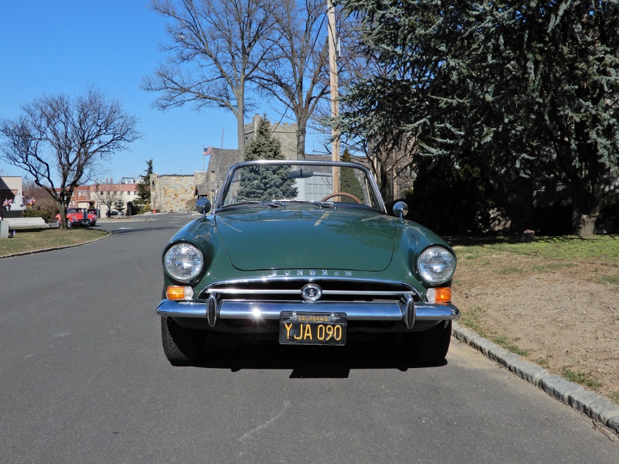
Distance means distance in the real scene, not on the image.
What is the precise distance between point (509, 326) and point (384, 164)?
16.8 m

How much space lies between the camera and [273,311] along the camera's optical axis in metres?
3.29

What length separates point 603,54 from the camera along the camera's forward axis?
30.6ft

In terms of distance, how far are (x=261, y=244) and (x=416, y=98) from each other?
8732 mm

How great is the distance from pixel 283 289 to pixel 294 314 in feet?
0.67

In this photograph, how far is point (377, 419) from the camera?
10.1 feet

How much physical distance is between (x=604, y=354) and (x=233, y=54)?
26568mm

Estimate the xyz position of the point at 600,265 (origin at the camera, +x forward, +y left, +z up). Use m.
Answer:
(7.65, -3.98, -0.45)

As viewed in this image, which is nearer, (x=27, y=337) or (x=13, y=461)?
(x=13, y=461)

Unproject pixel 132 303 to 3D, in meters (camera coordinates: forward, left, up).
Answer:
(6.76, 2.13, -0.86)

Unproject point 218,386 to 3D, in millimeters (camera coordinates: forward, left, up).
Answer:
(3609, 589, -999)

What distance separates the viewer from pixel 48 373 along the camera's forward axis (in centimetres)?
391

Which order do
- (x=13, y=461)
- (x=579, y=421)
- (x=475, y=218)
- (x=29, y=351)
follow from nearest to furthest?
(x=13, y=461) < (x=579, y=421) < (x=29, y=351) < (x=475, y=218)

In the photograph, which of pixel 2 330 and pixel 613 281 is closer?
pixel 2 330

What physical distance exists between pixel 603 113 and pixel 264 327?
811cm

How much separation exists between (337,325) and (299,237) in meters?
0.79

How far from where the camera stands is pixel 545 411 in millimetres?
3230

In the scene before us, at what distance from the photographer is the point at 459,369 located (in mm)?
4023

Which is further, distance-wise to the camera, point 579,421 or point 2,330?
point 2,330

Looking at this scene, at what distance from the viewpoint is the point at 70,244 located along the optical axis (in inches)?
812

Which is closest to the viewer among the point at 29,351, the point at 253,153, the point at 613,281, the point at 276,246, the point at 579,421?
the point at 579,421

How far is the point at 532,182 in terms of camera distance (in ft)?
53.9

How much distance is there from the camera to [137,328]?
5348 millimetres
